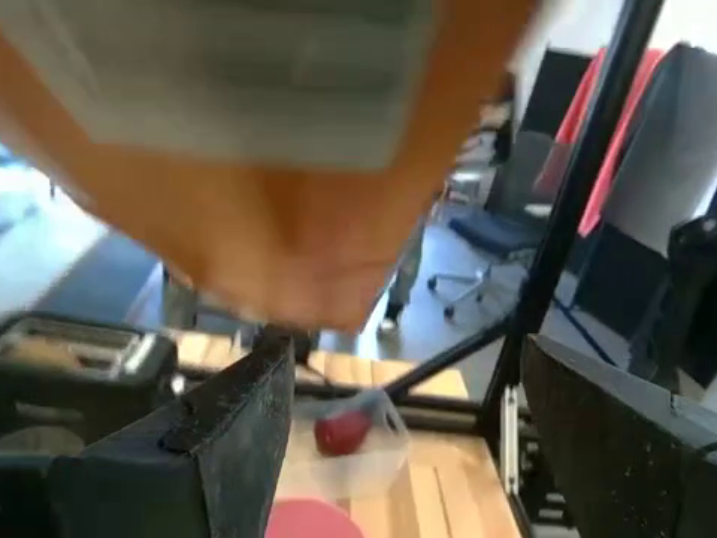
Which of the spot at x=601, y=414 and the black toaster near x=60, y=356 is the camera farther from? The black toaster near x=60, y=356.
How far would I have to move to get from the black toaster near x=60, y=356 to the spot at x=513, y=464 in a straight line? 25.5 in.
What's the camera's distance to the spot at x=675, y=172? 119.3 in.
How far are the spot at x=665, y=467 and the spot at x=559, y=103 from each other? 203.7 in.
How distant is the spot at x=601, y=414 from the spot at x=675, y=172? 142.4 in.
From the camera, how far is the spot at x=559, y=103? 181.3 in.
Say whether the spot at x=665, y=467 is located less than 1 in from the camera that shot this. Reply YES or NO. NO.
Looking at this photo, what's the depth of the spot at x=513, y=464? 29.2 in.
